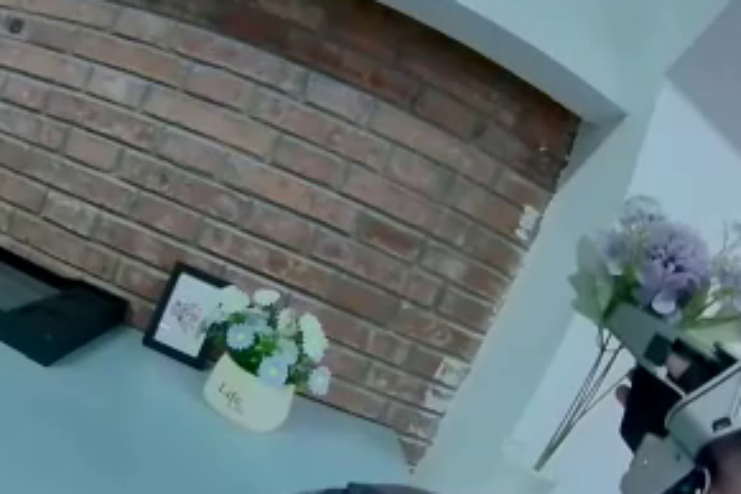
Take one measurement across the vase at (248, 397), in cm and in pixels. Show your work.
True size ≈ 12.2 cm
Edges: (209, 377), (286, 416)
Size in pixels = √((286 - 209)² + (416 - 377)²) = 86 px
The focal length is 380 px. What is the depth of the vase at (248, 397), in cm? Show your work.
Depth = focal length · true size / size in pixels = 380 · 12.2 / 86 = 53.9 cm
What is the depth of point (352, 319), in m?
0.666
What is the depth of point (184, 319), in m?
0.608
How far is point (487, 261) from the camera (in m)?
0.664
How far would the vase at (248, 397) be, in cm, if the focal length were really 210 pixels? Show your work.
Depth = focal length · true size / size in pixels = 210 · 12.2 / 86 = 29.8 cm
